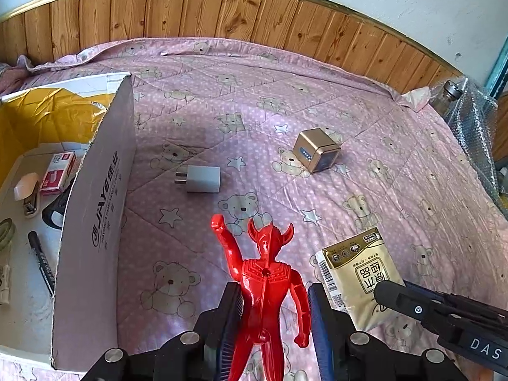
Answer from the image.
Camera distance of the small pink packet at column 57, row 172?
Roughly 0.246 m.
To grasp the white charger at column 201, row 179, what opening width is needed?
It measures about 0.035 m.
Length of the straight line joining the gold cube at column 316, row 149 and the beige tissue pack at column 360, row 274?
Best guess: 0.226 m.
